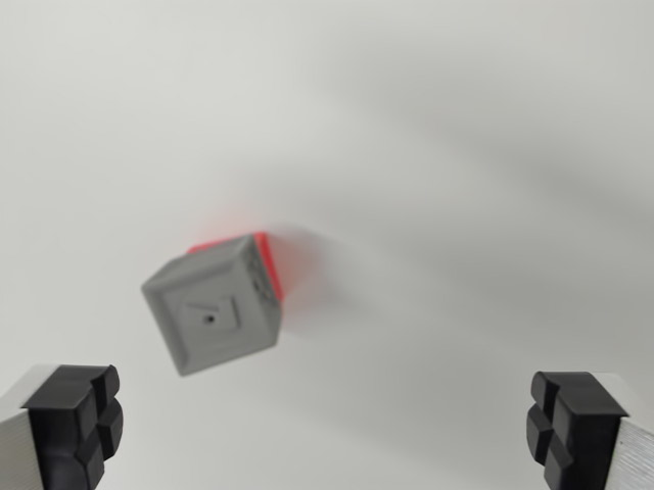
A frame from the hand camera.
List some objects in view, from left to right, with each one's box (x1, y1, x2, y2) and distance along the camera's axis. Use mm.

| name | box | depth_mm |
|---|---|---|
| gray cube block | [142, 236, 281, 376] | 263 |
| red block | [188, 232, 284, 302] | 351 |

